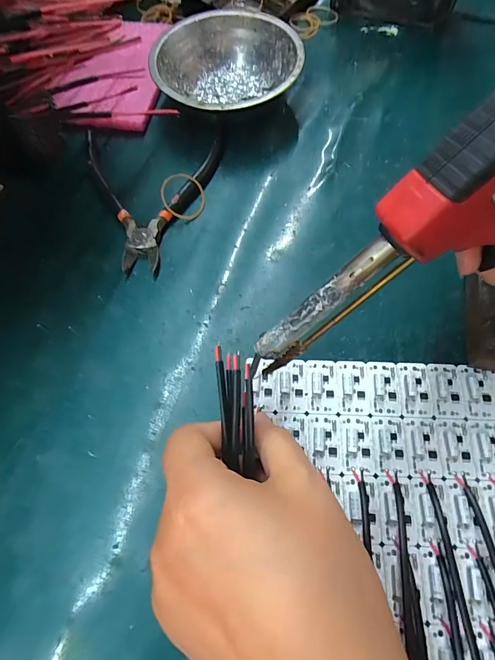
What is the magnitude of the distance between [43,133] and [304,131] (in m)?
0.231

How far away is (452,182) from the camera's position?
128 mm

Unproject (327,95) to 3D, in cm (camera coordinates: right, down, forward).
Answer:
(7.4, -21.8, 33.1)

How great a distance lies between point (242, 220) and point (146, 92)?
0.443ft

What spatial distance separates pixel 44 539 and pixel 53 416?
70 mm

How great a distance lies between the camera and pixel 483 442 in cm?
21.3

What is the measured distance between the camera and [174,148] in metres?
0.318

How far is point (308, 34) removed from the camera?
0.364 meters

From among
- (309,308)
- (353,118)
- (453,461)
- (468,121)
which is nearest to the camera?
(468,121)

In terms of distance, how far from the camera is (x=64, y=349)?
0.247 m

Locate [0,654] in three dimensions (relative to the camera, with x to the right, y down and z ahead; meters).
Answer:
(-0.129, 0.169, 0.186)

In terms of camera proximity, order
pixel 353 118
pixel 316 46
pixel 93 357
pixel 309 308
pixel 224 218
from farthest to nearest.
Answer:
1. pixel 316 46
2. pixel 353 118
3. pixel 224 218
4. pixel 93 357
5. pixel 309 308

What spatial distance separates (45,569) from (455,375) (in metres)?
0.270

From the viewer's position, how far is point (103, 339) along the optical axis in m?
0.248

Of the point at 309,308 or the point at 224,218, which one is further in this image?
the point at 224,218

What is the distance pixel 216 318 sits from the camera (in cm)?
25.2

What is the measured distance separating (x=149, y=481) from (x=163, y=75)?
1.070 ft

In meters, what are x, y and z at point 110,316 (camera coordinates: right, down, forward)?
(-0.099, -0.009, 0.256)

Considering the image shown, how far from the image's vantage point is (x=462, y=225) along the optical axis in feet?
0.452

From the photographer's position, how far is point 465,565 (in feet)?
0.629

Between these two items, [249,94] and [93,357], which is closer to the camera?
[93,357]

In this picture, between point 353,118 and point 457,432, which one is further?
point 353,118

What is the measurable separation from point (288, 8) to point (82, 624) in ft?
1.739
